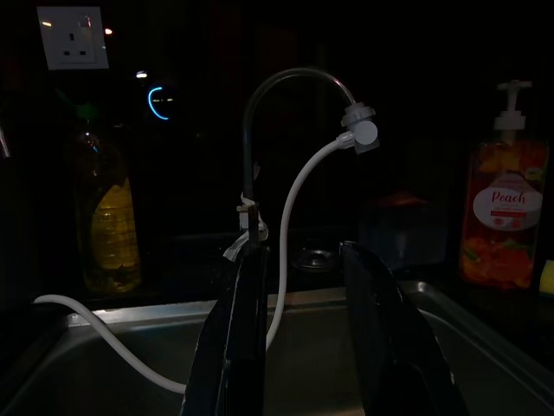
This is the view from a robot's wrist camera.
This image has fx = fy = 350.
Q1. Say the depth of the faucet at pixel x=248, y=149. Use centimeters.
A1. The camera is 48.2 centimeters from the faucet at pixel x=248, y=149.

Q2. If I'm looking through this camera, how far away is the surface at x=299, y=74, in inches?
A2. 17.4 inches from the camera.

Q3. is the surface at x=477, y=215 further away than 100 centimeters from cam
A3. No

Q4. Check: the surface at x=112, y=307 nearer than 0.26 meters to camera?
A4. No

